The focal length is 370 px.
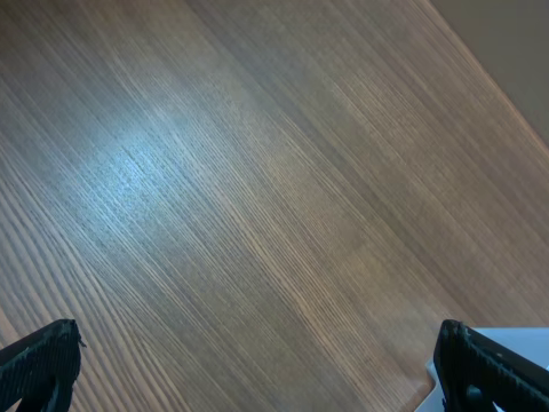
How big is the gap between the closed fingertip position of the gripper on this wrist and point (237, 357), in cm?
25.0

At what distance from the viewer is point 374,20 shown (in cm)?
44.9

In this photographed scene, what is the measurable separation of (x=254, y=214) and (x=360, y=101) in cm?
18.0

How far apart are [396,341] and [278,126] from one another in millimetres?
243

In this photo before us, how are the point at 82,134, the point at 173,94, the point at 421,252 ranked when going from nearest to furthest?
the point at 82,134 → the point at 173,94 → the point at 421,252

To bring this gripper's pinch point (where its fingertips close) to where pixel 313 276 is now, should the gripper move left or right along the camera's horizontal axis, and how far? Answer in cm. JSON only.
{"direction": "right", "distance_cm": 4.2}

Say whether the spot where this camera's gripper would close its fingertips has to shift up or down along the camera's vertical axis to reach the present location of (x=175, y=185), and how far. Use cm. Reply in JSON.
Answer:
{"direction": "up", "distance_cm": 5.3}

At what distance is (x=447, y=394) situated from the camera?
9.1cm

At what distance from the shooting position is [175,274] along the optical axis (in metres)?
0.33

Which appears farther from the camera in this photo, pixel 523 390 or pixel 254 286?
pixel 254 286

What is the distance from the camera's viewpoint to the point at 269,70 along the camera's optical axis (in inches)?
15.63

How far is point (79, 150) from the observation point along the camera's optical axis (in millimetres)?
329

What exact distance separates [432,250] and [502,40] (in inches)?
10.71

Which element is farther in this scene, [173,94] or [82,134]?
[173,94]

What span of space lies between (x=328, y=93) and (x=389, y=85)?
0.08 meters

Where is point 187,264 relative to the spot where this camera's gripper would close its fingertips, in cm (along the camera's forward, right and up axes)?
(23.5, -7.4, -1.9)

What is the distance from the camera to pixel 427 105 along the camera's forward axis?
0.44 meters

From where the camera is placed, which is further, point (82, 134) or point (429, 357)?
point (429, 357)

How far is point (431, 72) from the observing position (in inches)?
17.79

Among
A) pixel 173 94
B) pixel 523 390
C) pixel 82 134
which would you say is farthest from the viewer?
pixel 173 94

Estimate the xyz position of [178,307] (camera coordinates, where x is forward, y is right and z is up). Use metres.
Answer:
(0.320, -0.084, -0.088)

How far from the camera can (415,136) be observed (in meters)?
0.42

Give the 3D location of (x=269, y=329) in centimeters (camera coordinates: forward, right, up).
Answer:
(33.5, -0.5, -11.1)

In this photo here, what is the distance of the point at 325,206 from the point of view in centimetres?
37.7

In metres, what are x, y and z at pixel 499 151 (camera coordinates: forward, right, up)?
(0.449, 0.267, 0.065)

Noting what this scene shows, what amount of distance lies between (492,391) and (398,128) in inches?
14.93

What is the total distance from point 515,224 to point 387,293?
0.607 feet
